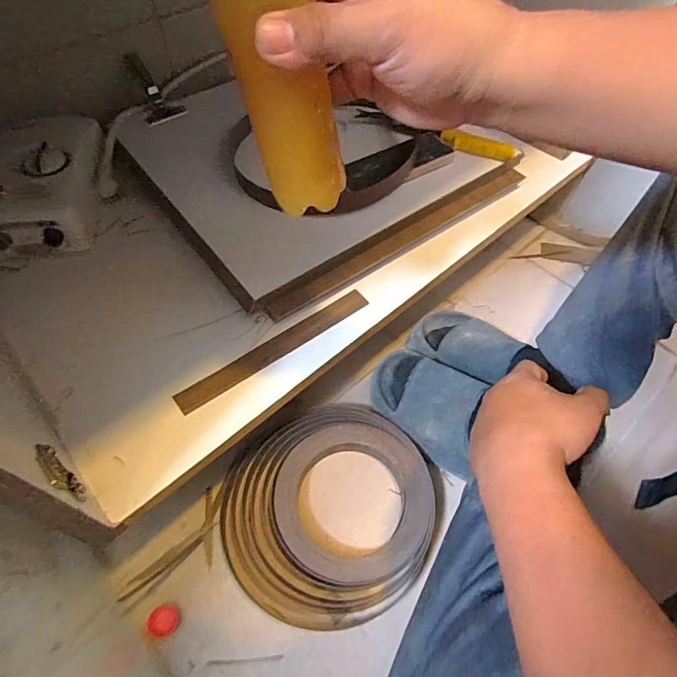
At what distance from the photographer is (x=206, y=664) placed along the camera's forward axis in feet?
1.523

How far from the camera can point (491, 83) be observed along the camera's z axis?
0.224 metres

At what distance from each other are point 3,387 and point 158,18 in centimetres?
59.8

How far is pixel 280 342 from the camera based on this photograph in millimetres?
517

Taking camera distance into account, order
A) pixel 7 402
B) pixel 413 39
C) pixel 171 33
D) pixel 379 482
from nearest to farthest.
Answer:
pixel 413 39 → pixel 7 402 → pixel 379 482 → pixel 171 33

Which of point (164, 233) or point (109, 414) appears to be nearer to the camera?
point (109, 414)

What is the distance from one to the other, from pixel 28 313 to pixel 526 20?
565 millimetres

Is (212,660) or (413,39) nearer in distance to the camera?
(413,39)

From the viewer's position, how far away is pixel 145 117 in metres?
0.701

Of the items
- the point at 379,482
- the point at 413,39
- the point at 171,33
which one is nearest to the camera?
the point at 413,39

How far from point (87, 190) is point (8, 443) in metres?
0.332

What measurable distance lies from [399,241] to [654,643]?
0.474 m

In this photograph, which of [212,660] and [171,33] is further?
[171,33]

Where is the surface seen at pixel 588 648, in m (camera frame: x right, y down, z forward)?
(0.113, 0.140, 0.203)

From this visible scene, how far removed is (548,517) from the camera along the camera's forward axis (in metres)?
0.252

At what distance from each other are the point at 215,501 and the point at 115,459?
6.16 inches

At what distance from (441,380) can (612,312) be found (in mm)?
204

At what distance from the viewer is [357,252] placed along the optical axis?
0.562 meters

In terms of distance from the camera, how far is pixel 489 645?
0.291 m

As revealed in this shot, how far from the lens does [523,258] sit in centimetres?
80.4

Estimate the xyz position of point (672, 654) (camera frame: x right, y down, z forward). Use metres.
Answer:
(0.145, 0.137, 0.195)

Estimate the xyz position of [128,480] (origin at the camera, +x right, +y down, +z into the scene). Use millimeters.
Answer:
(-200, 135, 429)

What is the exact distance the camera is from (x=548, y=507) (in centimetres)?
25.5
